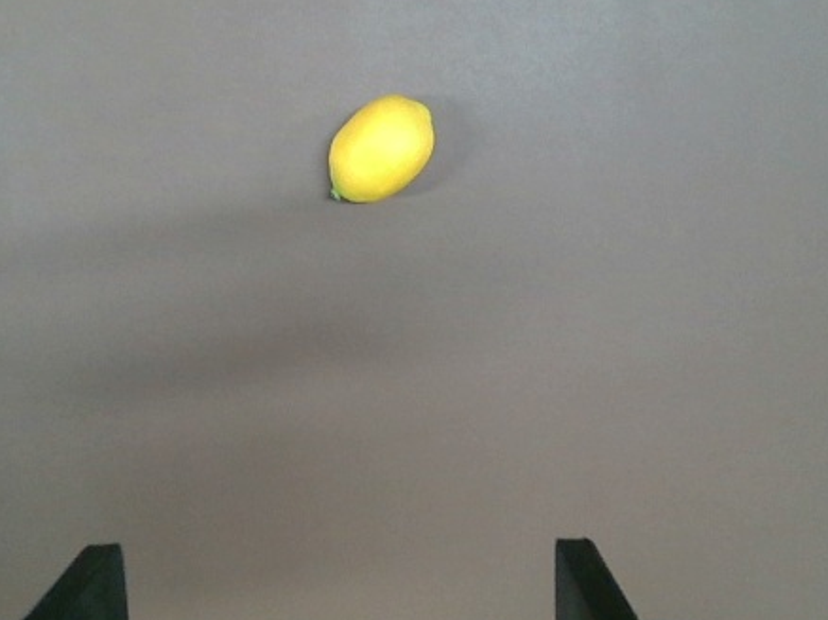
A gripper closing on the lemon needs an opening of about 0.07 m.
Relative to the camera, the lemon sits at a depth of 0.51 m.
